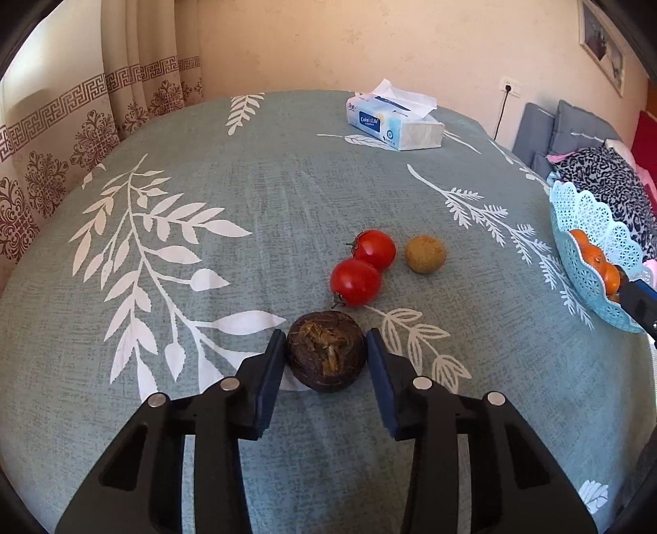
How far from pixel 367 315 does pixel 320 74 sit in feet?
3.500

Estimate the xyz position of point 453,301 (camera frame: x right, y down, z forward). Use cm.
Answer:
(8.5, 2.0, 15.4)

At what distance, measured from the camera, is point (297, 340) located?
0.371 ft

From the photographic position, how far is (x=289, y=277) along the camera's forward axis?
160 mm

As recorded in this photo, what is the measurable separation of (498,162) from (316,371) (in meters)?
0.432

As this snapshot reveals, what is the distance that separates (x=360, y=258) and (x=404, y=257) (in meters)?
0.047

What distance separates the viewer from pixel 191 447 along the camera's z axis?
0.293 ft

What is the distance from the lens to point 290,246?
0.584ft

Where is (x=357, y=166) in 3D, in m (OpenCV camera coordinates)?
(0.034, -0.112, 0.253)

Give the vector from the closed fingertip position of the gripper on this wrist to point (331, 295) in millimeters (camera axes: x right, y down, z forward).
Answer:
(4, -20, 22)

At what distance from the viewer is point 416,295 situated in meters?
0.156

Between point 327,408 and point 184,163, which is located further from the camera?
point 184,163

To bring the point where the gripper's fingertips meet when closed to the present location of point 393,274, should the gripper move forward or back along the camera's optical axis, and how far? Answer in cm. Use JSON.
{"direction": "forward", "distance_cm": 3.6}

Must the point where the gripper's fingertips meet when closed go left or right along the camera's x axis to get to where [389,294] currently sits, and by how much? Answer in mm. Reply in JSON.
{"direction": "right", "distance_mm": 40}

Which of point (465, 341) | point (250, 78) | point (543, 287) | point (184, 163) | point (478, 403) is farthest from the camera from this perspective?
point (250, 78)

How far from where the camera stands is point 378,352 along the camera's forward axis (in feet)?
0.324

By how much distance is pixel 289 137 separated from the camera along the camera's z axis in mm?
298

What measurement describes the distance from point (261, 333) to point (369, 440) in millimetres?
80

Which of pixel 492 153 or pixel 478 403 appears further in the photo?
pixel 492 153

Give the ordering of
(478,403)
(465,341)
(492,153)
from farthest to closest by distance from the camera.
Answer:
(492,153) > (465,341) > (478,403)

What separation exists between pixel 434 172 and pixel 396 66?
956 millimetres

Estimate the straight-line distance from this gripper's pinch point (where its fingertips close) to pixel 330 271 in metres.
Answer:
0.049

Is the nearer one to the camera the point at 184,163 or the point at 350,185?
the point at 350,185

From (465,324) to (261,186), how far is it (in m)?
0.205

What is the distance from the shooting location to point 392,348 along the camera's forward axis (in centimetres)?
13.2

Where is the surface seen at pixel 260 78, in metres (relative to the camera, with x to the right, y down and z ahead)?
(-0.264, -0.784, 0.782)

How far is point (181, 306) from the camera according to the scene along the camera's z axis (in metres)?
0.141
